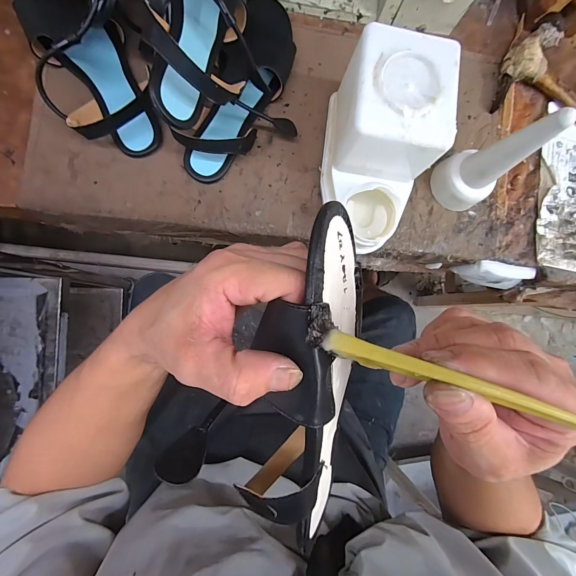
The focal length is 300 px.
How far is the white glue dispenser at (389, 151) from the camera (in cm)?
33.7
